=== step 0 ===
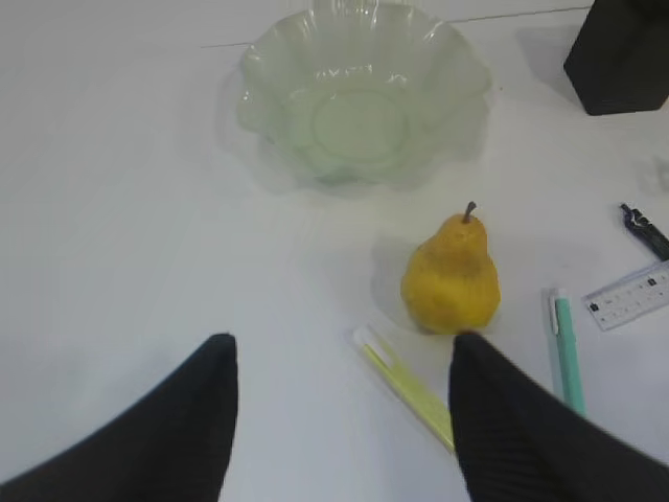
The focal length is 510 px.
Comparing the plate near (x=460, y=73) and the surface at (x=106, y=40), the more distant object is the surface at (x=106, y=40).
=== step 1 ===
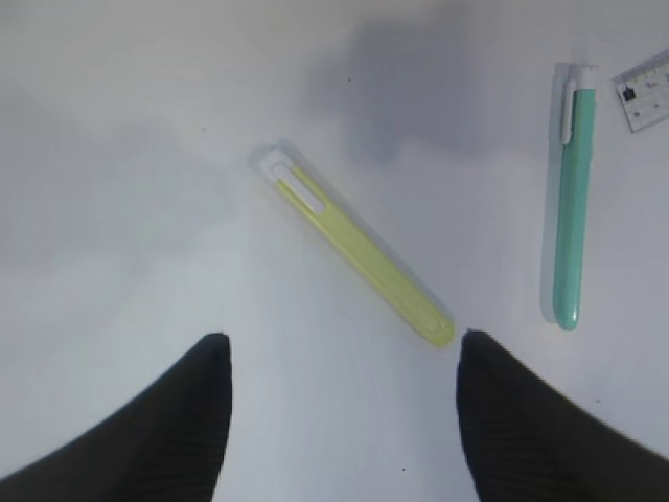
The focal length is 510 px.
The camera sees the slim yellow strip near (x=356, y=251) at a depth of 25 cm.
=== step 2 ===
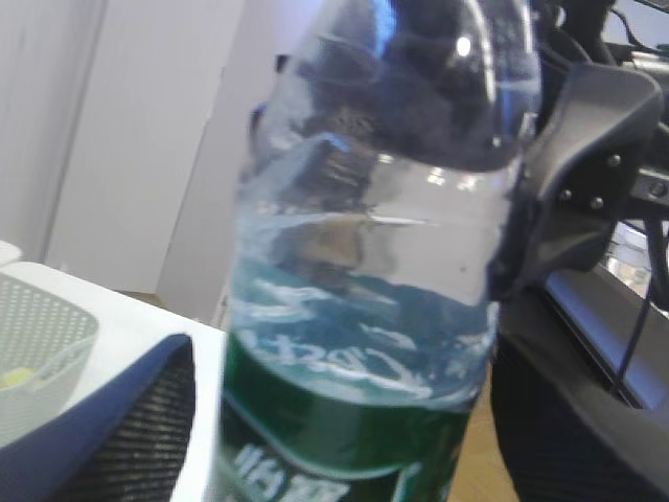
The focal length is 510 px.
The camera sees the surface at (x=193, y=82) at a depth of 184 cm.
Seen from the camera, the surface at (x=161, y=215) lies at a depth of 195 cm.
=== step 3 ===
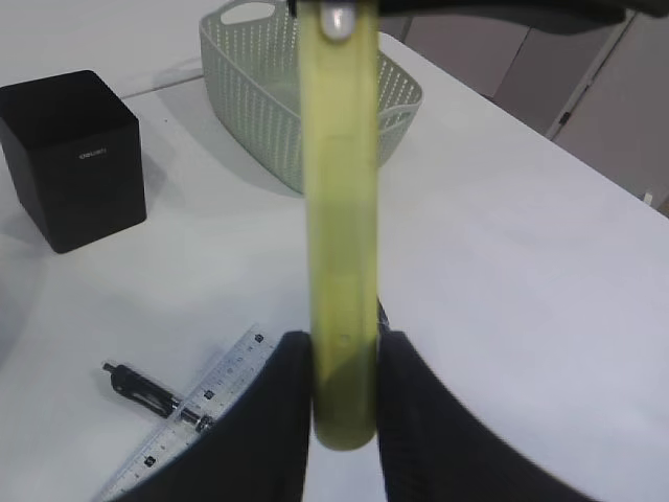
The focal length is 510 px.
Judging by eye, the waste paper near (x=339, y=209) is 10 cm from the camera.
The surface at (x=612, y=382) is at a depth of 42 cm.
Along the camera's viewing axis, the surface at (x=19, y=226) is 40 cm out.
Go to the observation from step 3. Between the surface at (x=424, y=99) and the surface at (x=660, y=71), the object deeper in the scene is the surface at (x=660, y=71).
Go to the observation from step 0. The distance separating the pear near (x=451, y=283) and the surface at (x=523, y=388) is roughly 25 cm.
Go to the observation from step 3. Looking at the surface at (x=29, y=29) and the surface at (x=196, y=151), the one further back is the surface at (x=29, y=29).
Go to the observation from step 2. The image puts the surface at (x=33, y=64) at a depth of 145 cm.
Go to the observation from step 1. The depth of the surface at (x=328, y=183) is 25 cm.
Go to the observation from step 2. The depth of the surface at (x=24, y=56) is 140 cm.
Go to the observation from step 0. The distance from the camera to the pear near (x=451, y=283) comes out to 33 cm.
